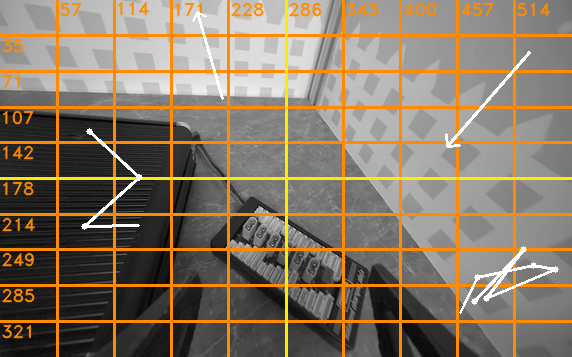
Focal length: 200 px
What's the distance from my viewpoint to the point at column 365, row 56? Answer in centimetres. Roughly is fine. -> Approximately 36 centimetres
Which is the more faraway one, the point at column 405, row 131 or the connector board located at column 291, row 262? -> The point at column 405, row 131
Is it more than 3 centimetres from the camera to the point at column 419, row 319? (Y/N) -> Y
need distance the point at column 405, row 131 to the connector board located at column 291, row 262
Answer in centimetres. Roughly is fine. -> Approximately 26 centimetres
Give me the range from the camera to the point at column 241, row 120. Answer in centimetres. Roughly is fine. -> Approximately 37 centimetres
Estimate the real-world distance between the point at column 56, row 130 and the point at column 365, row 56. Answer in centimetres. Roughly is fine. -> Approximately 44 centimetres
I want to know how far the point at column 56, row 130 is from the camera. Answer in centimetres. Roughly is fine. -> Approximately 19 centimetres
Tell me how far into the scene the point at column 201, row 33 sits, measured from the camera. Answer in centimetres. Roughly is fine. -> Approximately 37 centimetres
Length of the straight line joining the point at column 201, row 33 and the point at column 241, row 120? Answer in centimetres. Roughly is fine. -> Approximately 17 centimetres
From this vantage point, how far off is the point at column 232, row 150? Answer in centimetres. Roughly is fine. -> Approximately 31 centimetres
